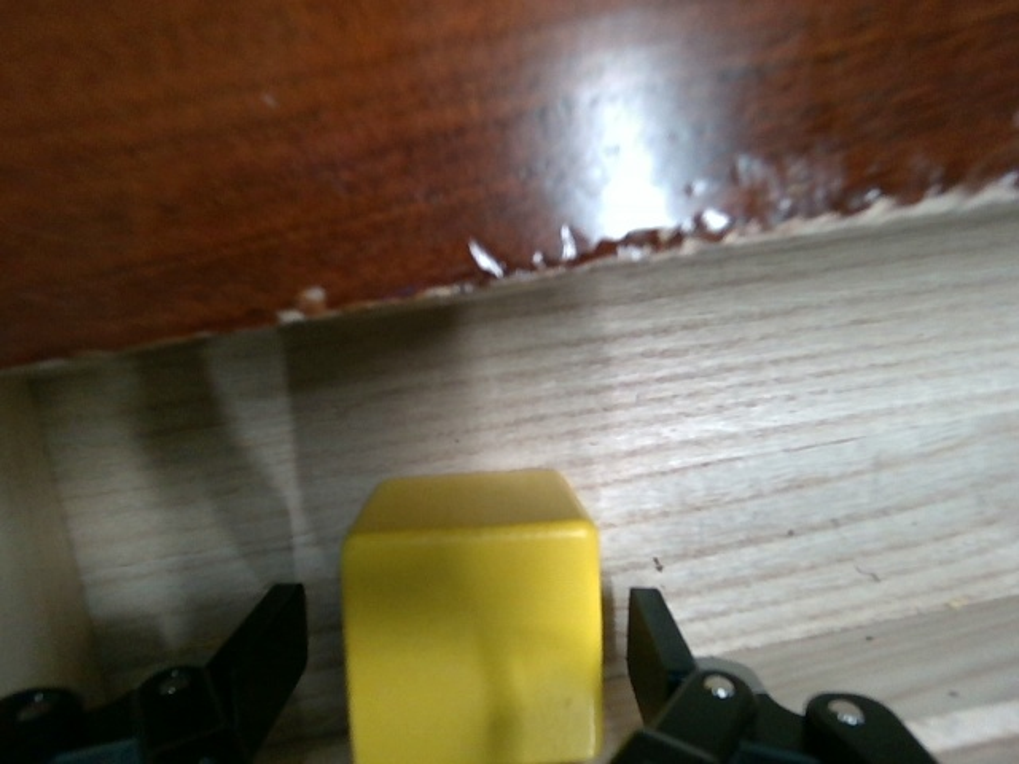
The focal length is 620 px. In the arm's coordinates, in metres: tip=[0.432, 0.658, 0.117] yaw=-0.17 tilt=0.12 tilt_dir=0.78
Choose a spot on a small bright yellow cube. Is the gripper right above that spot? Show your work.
Small bright yellow cube: at (472, 589)
Where the gripper would land: (472, 608)
Gap right in the picture ≈ 0.000 m
Gap up in the picture ≈ 0.021 m
Picture right, in the arm's axes = (cos(yaw), sin(yaw)) = (cos(-0.17), sin(-0.17)) = (0.986, -0.169)
Picture up, in the arm's axes = (-sin(yaw), cos(yaw)) = (0.169, 0.986)
Move = gap right · picture right + gap up · picture up = 0.000 · (0.986, -0.169) + 0.021 · (0.169, 0.986) = (0.004, 0.021) m
Goal = tip + move = (0.432, 0.658) + (0.004, 0.021) = (0.436, 0.679) m
Length of the move = √(0.004² + 0.021²) = 0.021 m
Lined up (within 0.02 m)? 0.021 ≥ 0.02, so no
